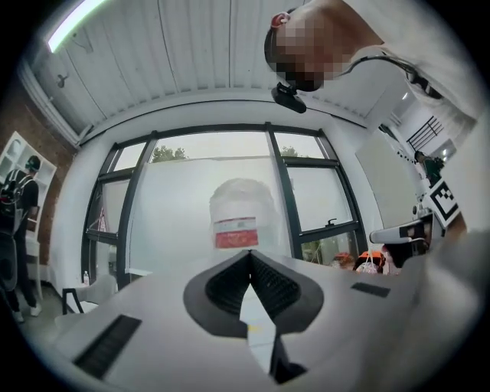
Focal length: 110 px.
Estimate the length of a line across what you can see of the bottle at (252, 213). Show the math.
Actual size ≈ 26.7 cm
Opposite edges: (210, 213), (276, 213)
Size in pixels = 276 - 210 = 66 px
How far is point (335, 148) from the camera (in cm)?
132.7
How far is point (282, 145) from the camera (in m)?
1.443
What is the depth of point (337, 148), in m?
1.298
